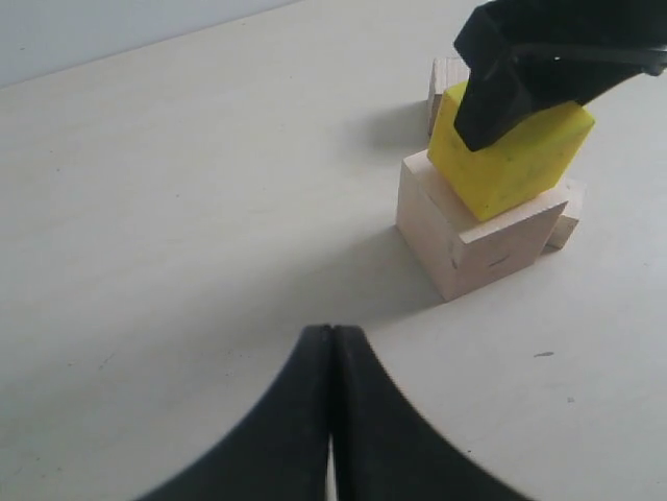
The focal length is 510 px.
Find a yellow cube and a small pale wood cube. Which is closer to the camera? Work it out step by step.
Yellow cube: at (496, 177), depth ≈ 28.0 cm
Small pale wood cube: at (464, 253), depth ≈ 32.7 cm
Compare the depths: 28.0 < 32.7
Closer: yellow cube
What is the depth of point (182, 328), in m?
0.378
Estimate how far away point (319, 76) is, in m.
0.537
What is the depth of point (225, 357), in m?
0.363
